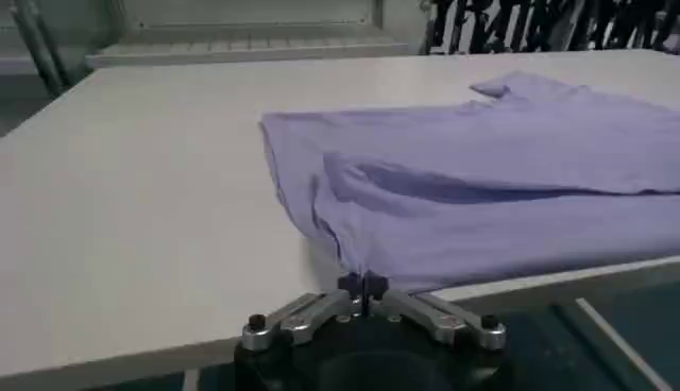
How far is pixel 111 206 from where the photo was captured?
0.296m

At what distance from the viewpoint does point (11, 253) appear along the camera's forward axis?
9.77 inches

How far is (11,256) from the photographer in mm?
245

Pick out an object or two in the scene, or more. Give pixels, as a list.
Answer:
- T-shirt (499,181)
